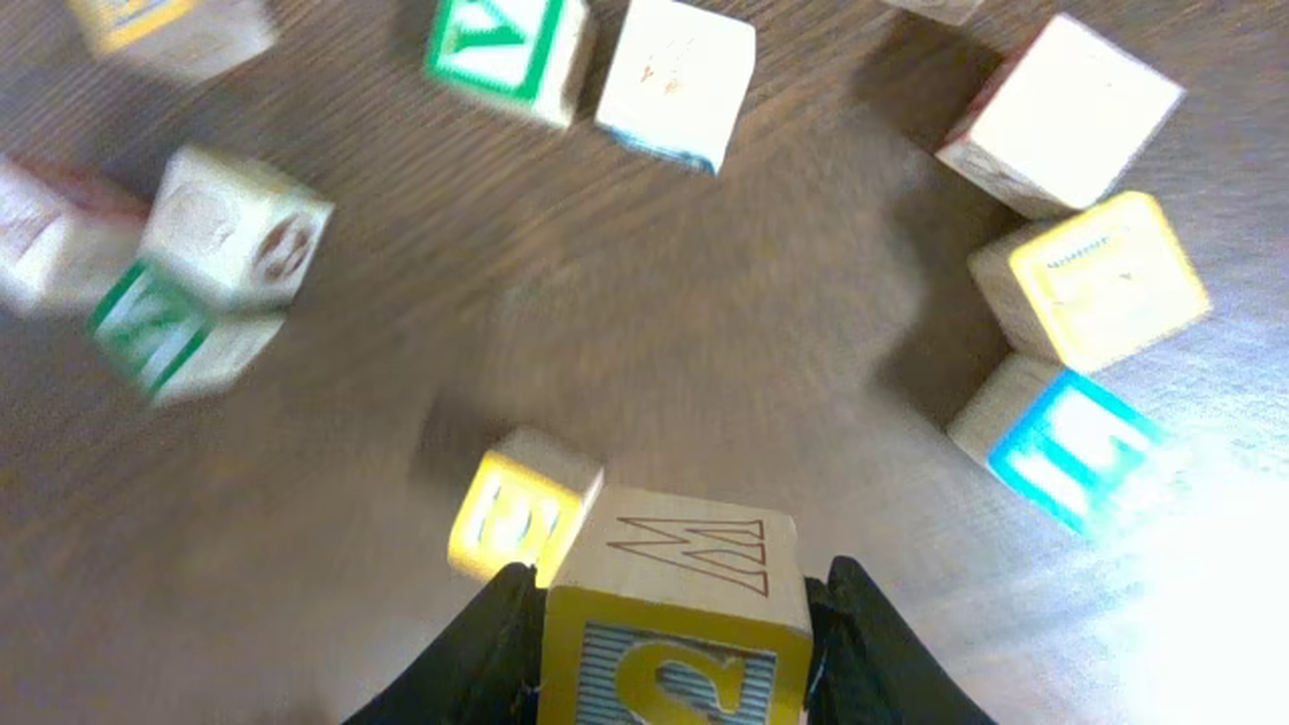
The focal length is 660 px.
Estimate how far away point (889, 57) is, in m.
0.177
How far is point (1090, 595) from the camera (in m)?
0.187
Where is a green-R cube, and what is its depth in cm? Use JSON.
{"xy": [508, 43], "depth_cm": 16.2}
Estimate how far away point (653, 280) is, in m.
0.195
